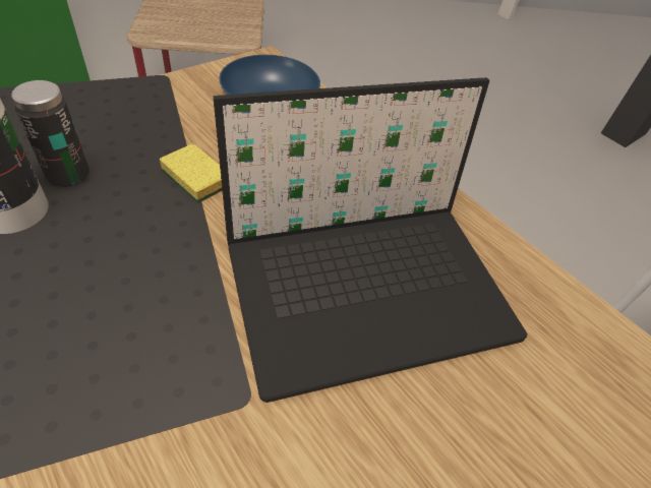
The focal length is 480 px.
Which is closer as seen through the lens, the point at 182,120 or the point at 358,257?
the point at 358,257

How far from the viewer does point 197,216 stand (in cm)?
69.2

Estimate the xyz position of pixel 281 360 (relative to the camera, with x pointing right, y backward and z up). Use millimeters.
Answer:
(-50, -542, -133)

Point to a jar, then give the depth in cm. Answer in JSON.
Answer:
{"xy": [51, 132], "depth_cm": 63.1}

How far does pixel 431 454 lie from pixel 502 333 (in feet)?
0.60

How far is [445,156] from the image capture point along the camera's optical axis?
2.160 feet

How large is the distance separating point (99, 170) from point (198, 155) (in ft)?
0.51

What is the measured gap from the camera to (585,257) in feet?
5.71

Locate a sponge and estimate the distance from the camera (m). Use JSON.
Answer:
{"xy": [193, 172], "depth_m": 0.715}

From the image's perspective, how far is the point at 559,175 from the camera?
205.6 centimetres

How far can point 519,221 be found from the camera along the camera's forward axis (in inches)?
72.30

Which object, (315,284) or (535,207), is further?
(535,207)

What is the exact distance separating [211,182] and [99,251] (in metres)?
0.18

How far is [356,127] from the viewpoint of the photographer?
58.6 cm

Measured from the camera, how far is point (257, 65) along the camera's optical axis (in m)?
0.93

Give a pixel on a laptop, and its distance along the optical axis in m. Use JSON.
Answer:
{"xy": [354, 232], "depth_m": 0.686}

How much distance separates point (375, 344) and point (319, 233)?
18.7 centimetres

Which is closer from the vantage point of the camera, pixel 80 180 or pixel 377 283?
pixel 377 283

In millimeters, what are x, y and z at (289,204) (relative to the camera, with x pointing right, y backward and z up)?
(-48, -634, 52)

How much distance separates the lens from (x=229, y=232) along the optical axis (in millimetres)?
635
